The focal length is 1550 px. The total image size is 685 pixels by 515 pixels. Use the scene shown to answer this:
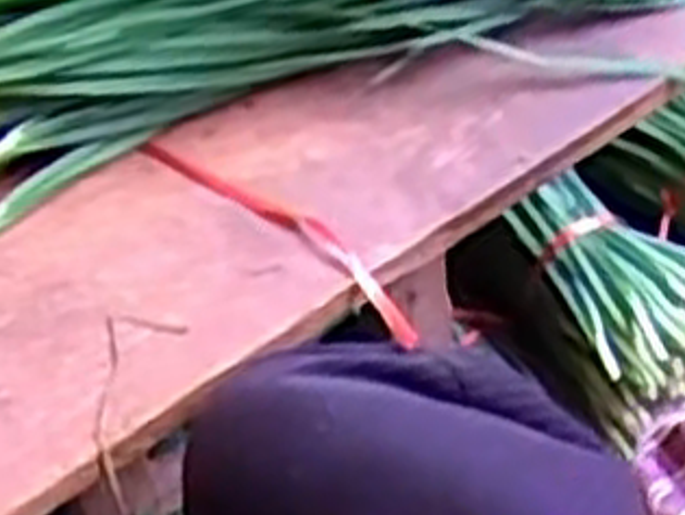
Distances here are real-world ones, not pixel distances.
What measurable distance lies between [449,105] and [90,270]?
16.4 centimetres

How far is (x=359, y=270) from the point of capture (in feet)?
1.93

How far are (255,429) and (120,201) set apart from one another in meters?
0.17

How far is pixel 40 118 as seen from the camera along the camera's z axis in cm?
64.0

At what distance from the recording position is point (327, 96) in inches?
26.06

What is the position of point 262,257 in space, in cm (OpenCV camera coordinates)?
(-3.1, 0.0, 60.6)

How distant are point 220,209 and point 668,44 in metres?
0.21

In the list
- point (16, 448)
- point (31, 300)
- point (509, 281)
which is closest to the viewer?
point (16, 448)

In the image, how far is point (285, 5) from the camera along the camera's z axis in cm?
65.5

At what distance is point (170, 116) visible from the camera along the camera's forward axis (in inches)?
25.89

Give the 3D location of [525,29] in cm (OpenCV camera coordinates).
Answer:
(8.0, -10.0, 67.7)

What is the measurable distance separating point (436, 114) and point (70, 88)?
0.495ft

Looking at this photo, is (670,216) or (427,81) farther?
(670,216)

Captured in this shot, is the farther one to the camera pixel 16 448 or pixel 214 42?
pixel 214 42

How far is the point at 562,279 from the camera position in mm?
893

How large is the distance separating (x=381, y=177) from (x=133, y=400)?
140mm

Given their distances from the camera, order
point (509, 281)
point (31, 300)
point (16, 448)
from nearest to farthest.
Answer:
point (16, 448), point (31, 300), point (509, 281)

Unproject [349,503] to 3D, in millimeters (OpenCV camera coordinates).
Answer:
(2, 77, 491)

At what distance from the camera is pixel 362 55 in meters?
0.66

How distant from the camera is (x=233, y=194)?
640mm

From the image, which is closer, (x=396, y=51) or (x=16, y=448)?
(x=16, y=448)

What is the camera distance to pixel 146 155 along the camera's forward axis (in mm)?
656
